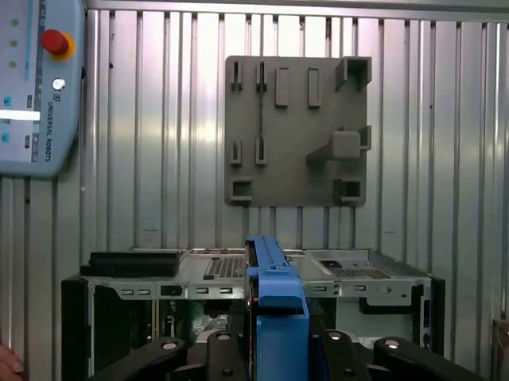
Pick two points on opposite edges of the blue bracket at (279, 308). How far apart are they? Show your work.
True size ≈ 2.0 cm
Opposite edges: (258, 310), (306, 306)
Size in pixels = √((306 - 258)² + (310 - 306)²) = 48 px
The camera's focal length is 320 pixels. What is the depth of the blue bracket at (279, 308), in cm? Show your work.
Depth = focal length · true size / size in pixels = 320 · 2.0 / 48 = 13.3 cm
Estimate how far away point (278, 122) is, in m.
0.46
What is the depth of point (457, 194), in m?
0.48
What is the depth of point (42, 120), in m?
0.42
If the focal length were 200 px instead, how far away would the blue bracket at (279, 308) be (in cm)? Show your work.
Depth = focal length · true size / size in pixels = 200 · 2.0 / 48 = 8.3 cm
